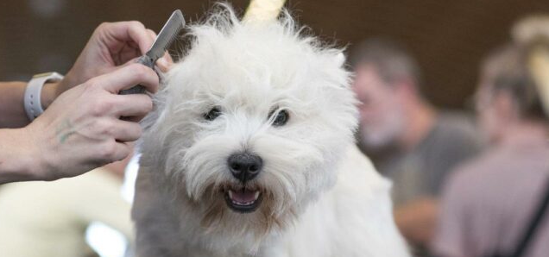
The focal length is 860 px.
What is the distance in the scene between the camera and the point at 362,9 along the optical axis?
5376mm

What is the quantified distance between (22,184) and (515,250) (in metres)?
1.17

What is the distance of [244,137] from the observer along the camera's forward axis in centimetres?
133

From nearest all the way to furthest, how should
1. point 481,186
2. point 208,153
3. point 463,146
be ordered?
point 208,153, point 481,186, point 463,146

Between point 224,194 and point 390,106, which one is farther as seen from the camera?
point 390,106

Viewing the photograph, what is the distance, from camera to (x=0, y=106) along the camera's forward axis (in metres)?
1.58

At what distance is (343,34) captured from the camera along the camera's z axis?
4.73 meters

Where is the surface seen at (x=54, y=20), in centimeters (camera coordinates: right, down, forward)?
(-91, -45, 356)

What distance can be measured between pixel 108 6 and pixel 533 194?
160 cm

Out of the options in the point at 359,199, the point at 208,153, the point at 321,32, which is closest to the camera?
the point at 208,153

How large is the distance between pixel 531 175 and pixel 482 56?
12.4 feet

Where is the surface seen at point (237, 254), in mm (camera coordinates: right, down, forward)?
(-64, 219, 1485)

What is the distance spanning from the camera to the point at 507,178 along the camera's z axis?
2.51 meters

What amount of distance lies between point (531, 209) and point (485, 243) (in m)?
0.20

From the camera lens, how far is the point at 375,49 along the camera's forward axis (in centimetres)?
342

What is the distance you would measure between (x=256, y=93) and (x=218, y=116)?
73mm

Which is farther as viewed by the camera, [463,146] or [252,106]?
[463,146]

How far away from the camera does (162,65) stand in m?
1.44

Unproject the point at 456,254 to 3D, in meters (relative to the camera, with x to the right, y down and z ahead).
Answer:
(0.54, 0.37, 2.52)

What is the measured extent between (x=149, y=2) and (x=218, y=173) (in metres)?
1.37

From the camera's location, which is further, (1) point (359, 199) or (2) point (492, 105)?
(2) point (492, 105)

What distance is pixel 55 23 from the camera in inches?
141

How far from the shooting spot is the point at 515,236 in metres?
2.29
